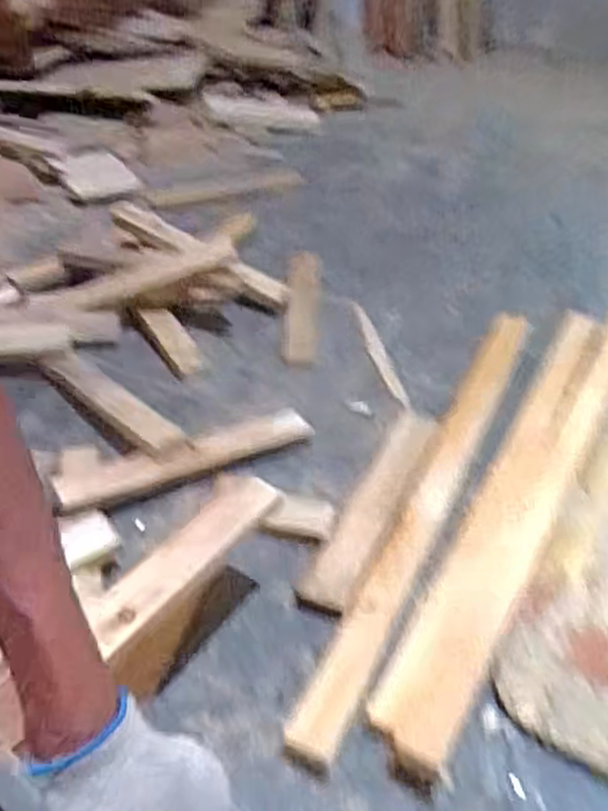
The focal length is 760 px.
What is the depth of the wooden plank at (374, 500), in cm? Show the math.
Endpoints: (416, 413), (316, 607)
Actual span ≈ 21.2 cm
Apparent span = √((416 - 316)² + (607 - 413)²) = 218 px
Depth = focal length · actual span / apparent span = 760 · 21.2 / 218 = 73.9 cm
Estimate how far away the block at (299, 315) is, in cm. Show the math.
Endpoints: (305, 251), (298, 365)
Actual span ≈ 15.7 cm
Apparent span = √((305 - 298)² + (365 - 251)²) = 114 px
Depth = focal length · actual span / apparent span = 760 · 15.7 / 114 = 104.7 cm
